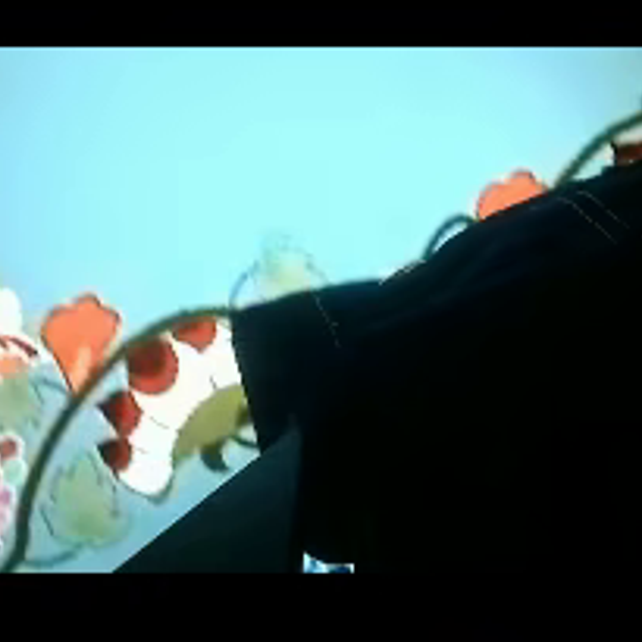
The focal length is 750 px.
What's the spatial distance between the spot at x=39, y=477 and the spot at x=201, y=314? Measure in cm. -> 12.4 cm.
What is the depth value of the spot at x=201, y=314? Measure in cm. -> 37.7 cm.
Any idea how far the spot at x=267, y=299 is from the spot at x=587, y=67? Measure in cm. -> 19.0 cm.
